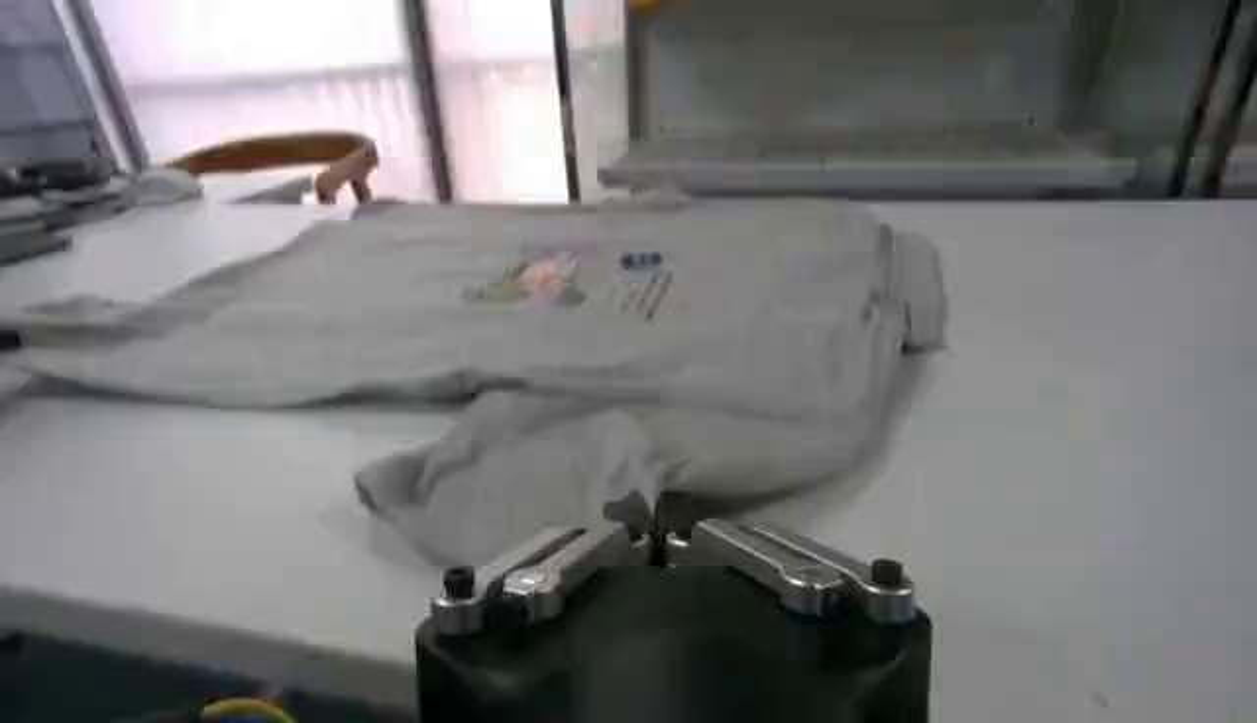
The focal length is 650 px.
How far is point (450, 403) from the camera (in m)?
0.341
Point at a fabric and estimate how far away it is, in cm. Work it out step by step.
Location: (688, 376)
Opposite edges: (114, 391), (891, 375)
Size in pixels = sqrt((891 - 114)**2 + (391 - 375)**2) = 777 px
Actual size ~ 42.9 cm
Distance from the camera = focal length * actual size / size in pixels = 650 * 42.9 / 777 = 35.9 cm
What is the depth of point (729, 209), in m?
0.636
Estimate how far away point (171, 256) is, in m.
0.637
